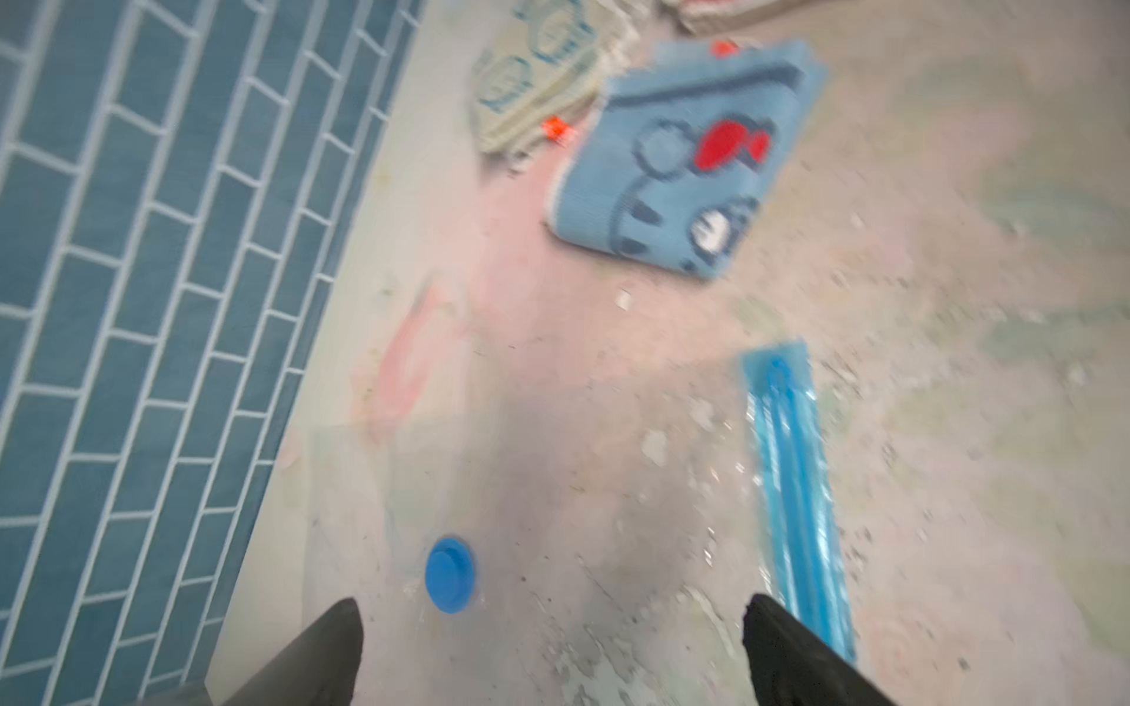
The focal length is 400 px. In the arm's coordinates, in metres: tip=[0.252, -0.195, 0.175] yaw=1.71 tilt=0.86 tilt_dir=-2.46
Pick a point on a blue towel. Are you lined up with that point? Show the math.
Blue towel: pixel (684, 153)
Where the gripper would land if lowered straight down: (699, 526)
Gap right in the image ~ 0.015 m (as if seen from straight overhead; perspective puts the point's pixel left of the landing spot)
Gap up in the image ~ 0.218 m
Image right, in the arm's axes = (cos(yaw), sin(yaw)) = (cos(1.71), sin(1.71)) = (-0.139, 0.990)
Image up, in the arm's axes = (-sin(yaw), cos(yaw)) = (-0.990, -0.139)
Move = gap right * image right + gap up * image up = 0.015 * (-0.139, 0.990) + 0.218 * (-0.990, -0.139) = (-0.218, -0.015) m
Goal = tip + move = (0.252, -0.195) + (-0.218, -0.015) = (0.034, -0.210) m
Length of the move = sqrt((-0.218)**2 + (-0.015)**2) = 0.219 m
Lined up (within 0.02 m)? 0.219 >= 0.02, so no
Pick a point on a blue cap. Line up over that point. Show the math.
Blue cap: pixel (449, 577)
Where the gripper would land if lowered straight down: (699, 526)
Gap right in the image ~ -0.194 m
Gap up in the image ~ -0.044 m
Image right, in the arm's axes = (cos(yaw), sin(yaw)) = (cos(1.71), sin(1.71)) = (-0.139, 0.990)
Image up, in the arm's axes = (-sin(yaw), cos(yaw)) = (-0.990, -0.139)
Move = gap right * image right + gap up * image up = -0.194 * (-0.139, 0.990) + (-0.044) * (-0.990, -0.139) = (0.071, -0.186) m
Goal = tip + move = (0.252, -0.195) + (0.071, -0.186) = (0.323, -0.381) m
Length of the move = sqrt(0.071**2 + (-0.186)**2) = 0.199 m
Lined up before moving (within 0.02 m)? 0.199 >= 0.02, so no
